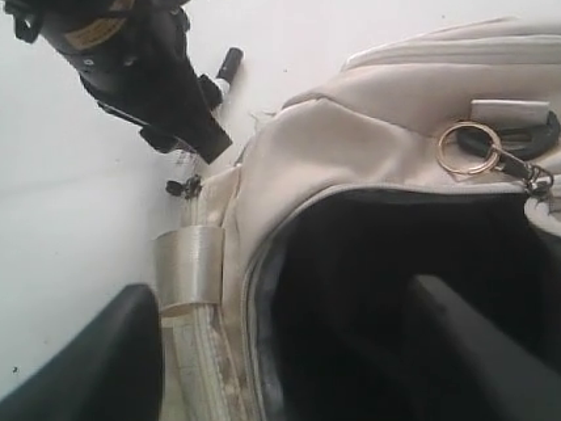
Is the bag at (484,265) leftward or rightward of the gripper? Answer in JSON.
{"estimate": "right"}
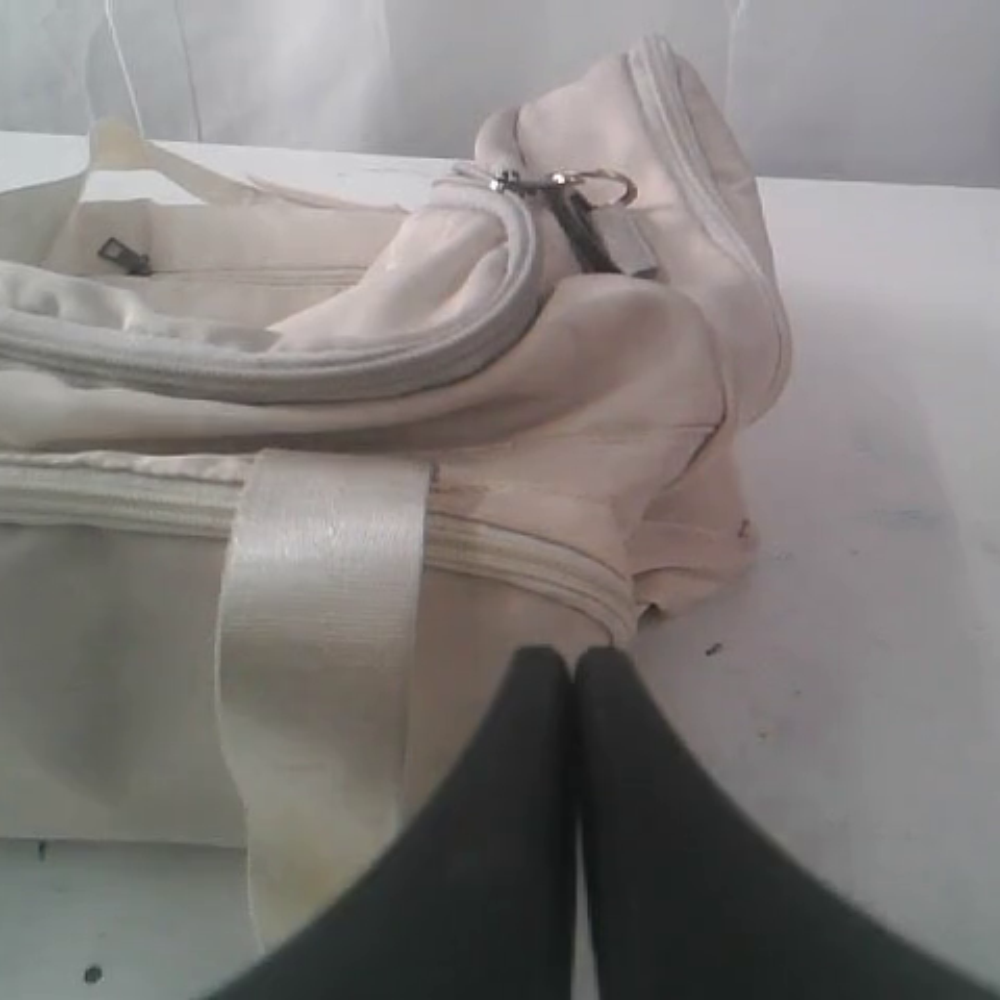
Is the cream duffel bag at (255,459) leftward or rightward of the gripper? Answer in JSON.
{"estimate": "left"}
